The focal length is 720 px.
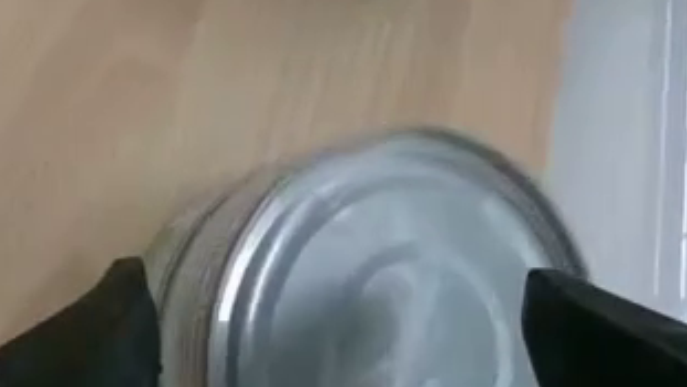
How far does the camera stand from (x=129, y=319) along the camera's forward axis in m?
0.087

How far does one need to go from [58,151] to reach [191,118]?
3.5cm

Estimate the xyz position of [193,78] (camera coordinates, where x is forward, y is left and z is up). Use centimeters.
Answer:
(19.1, 4.1, 3.1)

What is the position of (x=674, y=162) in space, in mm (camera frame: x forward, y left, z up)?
(365, -162, 16)

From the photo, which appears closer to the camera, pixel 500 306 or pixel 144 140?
pixel 500 306

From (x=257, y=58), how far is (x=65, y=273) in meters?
0.079

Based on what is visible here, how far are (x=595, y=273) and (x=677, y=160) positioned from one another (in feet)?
0.281

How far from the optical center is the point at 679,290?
35.0 centimetres

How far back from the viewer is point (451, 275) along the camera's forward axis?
135mm

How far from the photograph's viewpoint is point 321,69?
0.691ft

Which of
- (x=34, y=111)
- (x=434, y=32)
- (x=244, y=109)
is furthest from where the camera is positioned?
(x=434, y=32)

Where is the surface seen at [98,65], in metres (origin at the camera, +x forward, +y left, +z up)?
(0.180, 0.063, 0.033)

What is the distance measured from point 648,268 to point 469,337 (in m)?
0.238

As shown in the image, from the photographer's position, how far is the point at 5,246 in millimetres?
163

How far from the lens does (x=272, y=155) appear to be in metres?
0.199

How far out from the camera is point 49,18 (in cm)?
17.6

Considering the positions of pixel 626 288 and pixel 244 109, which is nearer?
pixel 244 109

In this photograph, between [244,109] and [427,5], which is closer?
[244,109]

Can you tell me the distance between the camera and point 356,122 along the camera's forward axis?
0.700 feet

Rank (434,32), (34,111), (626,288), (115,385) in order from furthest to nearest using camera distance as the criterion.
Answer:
(626,288)
(434,32)
(34,111)
(115,385)

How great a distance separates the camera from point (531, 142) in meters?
0.253

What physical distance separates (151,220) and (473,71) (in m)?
0.120

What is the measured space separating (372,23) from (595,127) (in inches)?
6.35
